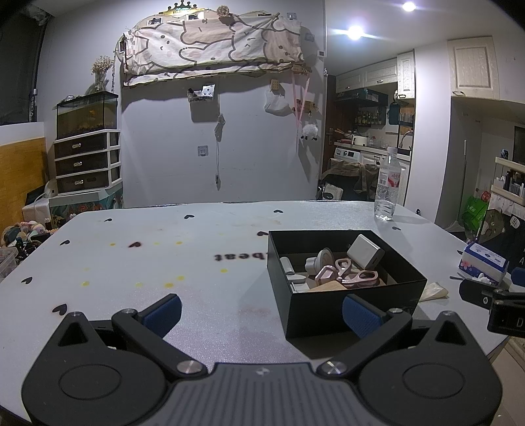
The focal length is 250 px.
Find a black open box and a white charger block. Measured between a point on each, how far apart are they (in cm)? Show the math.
Black open box: at (311, 313), depth ≈ 26.7 cm
White charger block: at (365, 253), depth ≈ 38.5 cm
Difference in the image plane ≈ 13.1 cm
Depth difference = 38.5 - 26.7 = 11.8 cm
Total distance = sqrt(difference in the image plane^2 + depth difference^2) = sqrt(13.1^2 + 11.8^2) = 17.6 cm
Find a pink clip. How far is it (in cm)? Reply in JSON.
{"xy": [326, 274], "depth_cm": 34.4}
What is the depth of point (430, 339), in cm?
6.4
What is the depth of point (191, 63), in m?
0.96
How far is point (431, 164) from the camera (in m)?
1.58
